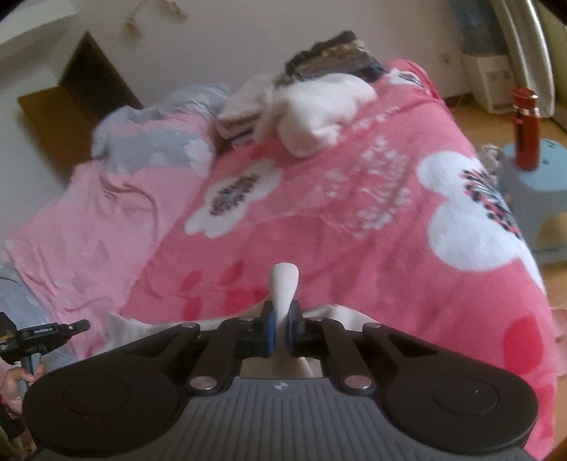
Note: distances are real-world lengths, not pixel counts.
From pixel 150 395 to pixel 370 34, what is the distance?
68.35 inches

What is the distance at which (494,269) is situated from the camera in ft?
0.545

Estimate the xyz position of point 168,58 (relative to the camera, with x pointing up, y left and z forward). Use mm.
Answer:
(1378, 843, 1462)

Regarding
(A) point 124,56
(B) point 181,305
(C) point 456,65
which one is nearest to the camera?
(B) point 181,305

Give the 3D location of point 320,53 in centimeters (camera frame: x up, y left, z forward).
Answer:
(56.1, -11.0, 62.1)

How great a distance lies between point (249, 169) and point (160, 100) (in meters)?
1.767

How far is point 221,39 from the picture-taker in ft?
4.336

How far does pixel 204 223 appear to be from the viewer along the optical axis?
526 mm

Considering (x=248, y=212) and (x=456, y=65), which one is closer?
(x=248, y=212)

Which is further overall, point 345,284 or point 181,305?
point 181,305

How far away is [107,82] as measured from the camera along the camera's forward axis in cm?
166.8

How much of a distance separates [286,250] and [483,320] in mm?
238

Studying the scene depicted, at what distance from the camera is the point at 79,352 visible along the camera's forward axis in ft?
1.346

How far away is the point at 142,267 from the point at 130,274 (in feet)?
0.114

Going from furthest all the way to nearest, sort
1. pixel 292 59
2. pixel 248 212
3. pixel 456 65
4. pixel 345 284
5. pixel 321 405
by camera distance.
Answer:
pixel 456 65, pixel 292 59, pixel 248 212, pixel 345 284, pixel 321 405

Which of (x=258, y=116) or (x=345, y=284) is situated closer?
(x=345, y=284)

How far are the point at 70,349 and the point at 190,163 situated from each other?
0.572m

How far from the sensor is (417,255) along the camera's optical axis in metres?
0.217

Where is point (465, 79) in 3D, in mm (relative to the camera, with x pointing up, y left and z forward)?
(1012, -1112, 1093)

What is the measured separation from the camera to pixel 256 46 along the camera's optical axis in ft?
4.371

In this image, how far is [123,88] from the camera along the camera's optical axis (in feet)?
5.580

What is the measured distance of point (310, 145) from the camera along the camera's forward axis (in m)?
0.441

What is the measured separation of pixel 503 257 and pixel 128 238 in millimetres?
675
